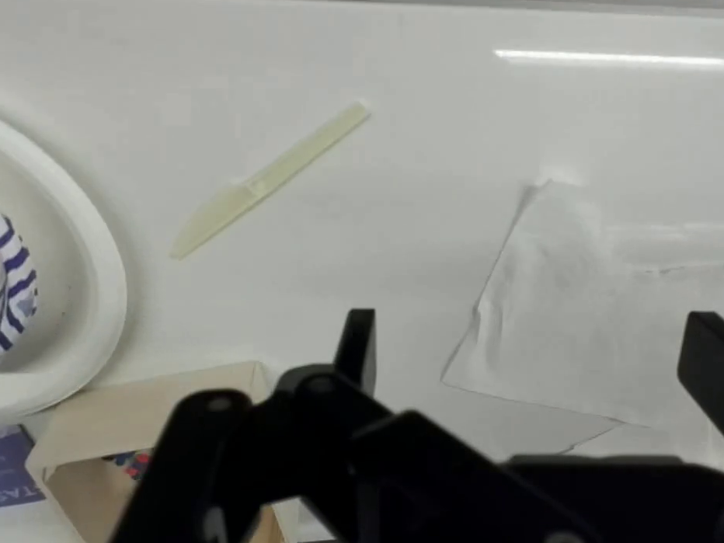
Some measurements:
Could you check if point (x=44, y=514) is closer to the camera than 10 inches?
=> No.
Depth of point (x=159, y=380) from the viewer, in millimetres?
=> It's about 404 millimetres away.
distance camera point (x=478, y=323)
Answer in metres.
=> That's 0.396 metres.
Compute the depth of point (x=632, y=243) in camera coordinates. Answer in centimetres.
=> 37.1 centimetres.
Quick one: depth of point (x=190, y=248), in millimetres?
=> 358 millimetres from the camera.
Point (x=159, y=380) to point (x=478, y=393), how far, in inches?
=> It comes to 9.0 inches.
